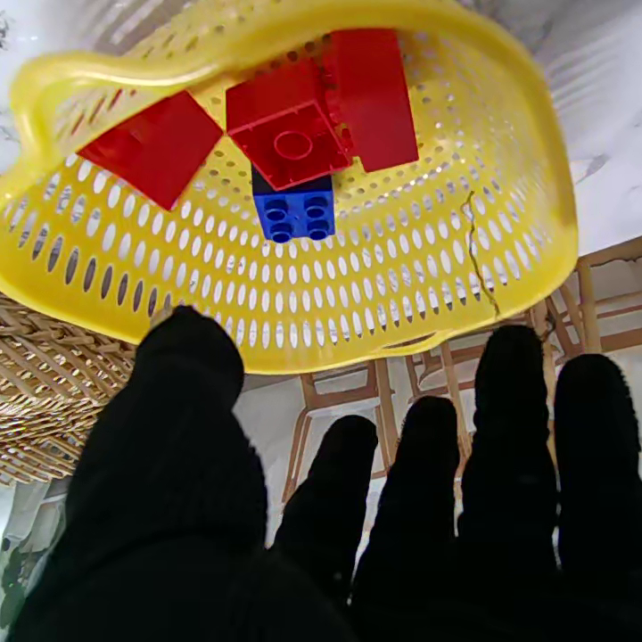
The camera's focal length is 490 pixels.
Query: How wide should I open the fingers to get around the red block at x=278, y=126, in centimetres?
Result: Something like 3.0 centimetres.
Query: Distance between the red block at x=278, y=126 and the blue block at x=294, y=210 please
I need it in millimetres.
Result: Roughly 52 millimetres.
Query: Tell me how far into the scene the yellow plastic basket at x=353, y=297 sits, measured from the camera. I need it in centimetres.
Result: I'd say 24.2 centimetres.
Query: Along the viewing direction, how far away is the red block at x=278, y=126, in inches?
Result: Its depth is about 6.0 inches.
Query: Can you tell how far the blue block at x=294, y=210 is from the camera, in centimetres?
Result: Maybe 20.3 centimetres.
